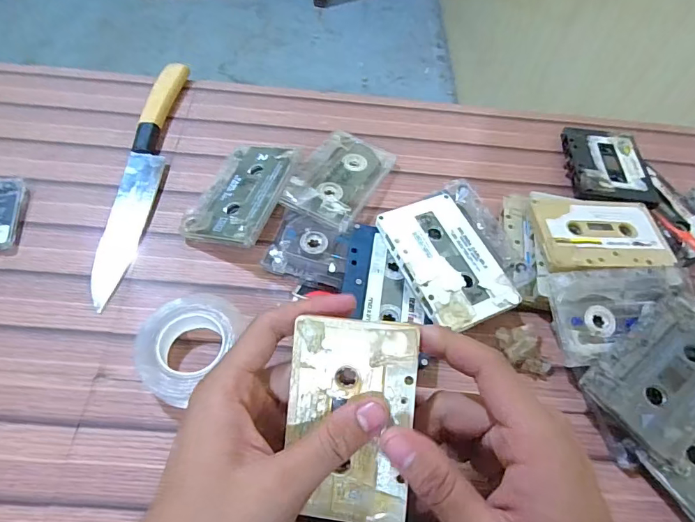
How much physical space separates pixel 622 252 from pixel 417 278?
15.7 cm

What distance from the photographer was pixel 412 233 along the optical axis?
328 millimetres

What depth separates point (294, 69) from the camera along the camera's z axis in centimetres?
167.9

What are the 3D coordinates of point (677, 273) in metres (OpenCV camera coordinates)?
(0.232, 0.009, 0.318)

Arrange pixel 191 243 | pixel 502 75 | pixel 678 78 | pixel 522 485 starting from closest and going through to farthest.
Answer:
pixel 522 485 < pixel 191 243 < pixel 678 78 < pixel 502 75

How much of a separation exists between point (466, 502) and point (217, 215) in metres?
0.25

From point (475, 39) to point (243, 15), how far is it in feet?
3.07

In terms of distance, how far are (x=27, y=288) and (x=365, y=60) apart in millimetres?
1641

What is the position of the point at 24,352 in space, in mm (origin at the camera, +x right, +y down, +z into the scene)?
(-210, 59, 294)

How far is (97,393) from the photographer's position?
284 mm

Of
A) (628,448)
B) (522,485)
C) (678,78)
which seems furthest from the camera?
(678,78)

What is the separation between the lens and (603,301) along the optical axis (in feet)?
1.02

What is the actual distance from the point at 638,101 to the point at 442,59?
1.23 m

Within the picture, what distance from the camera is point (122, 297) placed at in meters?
0.32

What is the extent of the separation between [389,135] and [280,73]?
1.38 metres

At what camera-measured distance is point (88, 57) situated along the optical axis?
1.64m

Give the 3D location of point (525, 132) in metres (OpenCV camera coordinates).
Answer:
(0.172, -0.125, 0.440)

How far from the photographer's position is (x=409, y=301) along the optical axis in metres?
0.31

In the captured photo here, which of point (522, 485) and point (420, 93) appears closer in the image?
point (522, 485)

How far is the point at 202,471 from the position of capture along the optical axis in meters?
0.20

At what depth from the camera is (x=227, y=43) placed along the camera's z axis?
172.4 centimetres

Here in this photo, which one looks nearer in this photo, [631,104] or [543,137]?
[543,137]

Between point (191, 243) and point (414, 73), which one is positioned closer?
point (191, 243)
